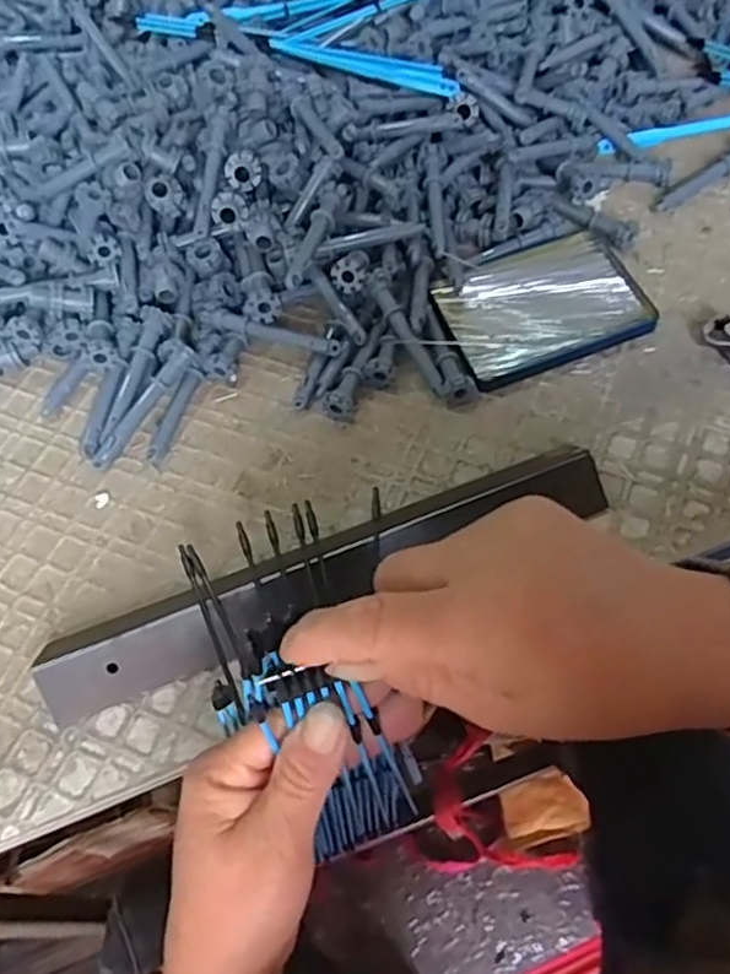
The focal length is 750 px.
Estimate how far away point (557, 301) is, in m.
0.502
